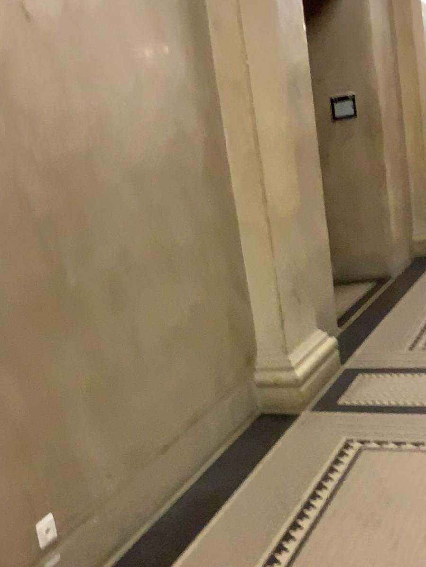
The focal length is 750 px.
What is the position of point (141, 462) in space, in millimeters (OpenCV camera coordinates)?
(-290, 723, 3017)

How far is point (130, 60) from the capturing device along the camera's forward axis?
311cm

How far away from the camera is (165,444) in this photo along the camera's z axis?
320cm

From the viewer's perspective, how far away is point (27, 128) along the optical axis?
2.50 m

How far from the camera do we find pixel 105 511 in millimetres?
2781

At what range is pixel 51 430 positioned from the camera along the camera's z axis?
8.24 feet

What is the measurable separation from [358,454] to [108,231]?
4.84 feet

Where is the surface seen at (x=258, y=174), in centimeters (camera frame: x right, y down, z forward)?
(23, -56, 390)

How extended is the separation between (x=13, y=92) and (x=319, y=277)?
280 cm

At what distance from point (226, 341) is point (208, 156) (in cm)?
92

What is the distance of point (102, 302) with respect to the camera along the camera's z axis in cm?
282

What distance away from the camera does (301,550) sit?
2.59 m

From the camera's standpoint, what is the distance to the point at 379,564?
2432 mm

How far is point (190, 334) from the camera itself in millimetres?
3448

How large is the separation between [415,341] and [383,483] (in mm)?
1962

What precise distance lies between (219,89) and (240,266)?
89cm

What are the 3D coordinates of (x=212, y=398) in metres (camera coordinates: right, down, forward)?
(0.00, 0.55, 3.60)
